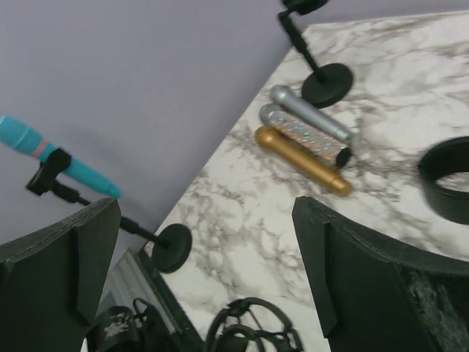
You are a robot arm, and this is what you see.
Along the gripper's pointing direction, how far is the fingertip plane from the microphone @ column 9, row 130? (Unit: m) Answer in a sentence.
The axial distance from the jaws to the microphone @ column 9, row 130 is 0.255m.

The microphone @ column 9, row 130, left or right of the fingertips, and how much? (Unit: m) Answer in a sentence.
The left/right displacement of the microphone @ column 9, row 130 relative to the tool tip is 0.304m to the left.

